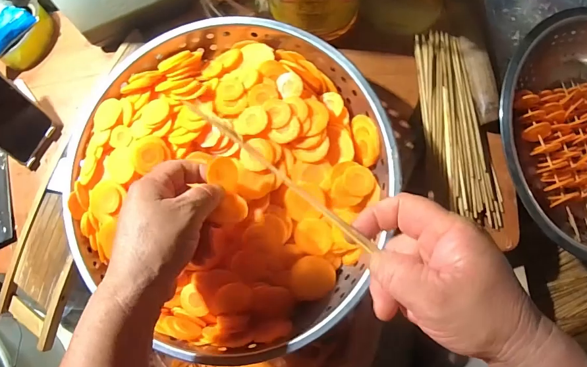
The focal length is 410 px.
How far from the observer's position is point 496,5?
527mm

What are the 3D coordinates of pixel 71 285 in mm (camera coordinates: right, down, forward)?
(-273, 113, 426)

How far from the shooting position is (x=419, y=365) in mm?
640

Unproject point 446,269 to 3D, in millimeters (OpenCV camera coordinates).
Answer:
(82, 47, 206)

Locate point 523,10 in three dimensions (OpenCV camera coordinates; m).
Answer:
(0.337, -0.275, 0.508)

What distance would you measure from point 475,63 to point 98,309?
1.574 ft

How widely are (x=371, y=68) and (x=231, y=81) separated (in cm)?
18.7

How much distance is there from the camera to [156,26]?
1.633ft

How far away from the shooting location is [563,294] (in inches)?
22.42

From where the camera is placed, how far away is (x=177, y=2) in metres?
0.48

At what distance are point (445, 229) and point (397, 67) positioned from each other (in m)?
0.33

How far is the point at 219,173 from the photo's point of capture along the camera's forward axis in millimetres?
344

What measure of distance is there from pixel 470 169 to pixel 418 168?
65 millimetres

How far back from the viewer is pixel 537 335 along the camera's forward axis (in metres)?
0.19

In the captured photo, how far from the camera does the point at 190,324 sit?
0.37 meters

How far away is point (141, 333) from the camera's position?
0.835 ft
